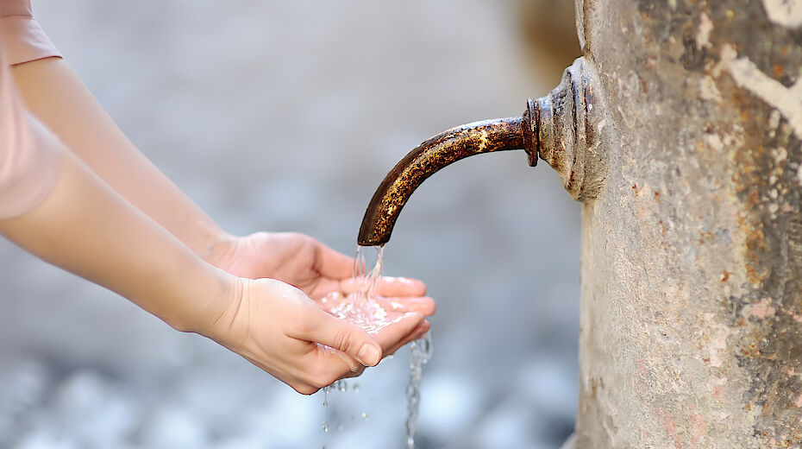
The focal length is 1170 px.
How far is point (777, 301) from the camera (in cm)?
75.4
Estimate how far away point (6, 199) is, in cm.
73.0
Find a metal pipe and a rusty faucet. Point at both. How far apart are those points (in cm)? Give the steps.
Metal pipe: at (432, 165), depth ≈ 87.3 cm
Rusty faucet: at (529, 132), depth ≈ 84.3 cm
Offset in the image plane ≈ 7.3 cm
Depth offset = 87.3 − 84.3 = 3.0 cm
Straight-line distance = √(offset in the image plane² + depth offset²) = √(7.3² + 3.0²) = 7.9 cm
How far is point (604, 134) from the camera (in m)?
0.809
